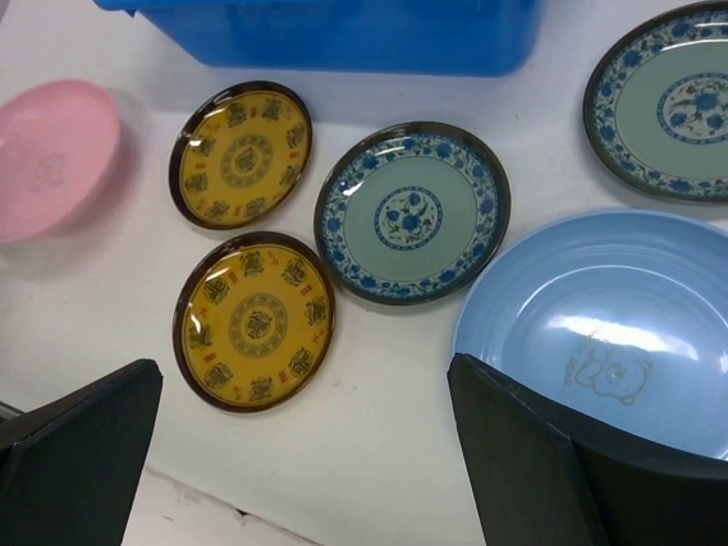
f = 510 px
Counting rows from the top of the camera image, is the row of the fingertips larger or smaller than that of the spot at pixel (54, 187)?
larger
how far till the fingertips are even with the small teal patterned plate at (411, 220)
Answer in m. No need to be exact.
about 0.23 m
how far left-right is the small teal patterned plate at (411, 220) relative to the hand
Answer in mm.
right: 79 mm
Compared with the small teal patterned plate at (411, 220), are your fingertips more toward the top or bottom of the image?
bottom
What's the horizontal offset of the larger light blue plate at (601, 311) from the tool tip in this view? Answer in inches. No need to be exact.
right: 8 in
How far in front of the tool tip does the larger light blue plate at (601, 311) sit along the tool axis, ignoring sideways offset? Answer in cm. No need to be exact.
about 13 cm
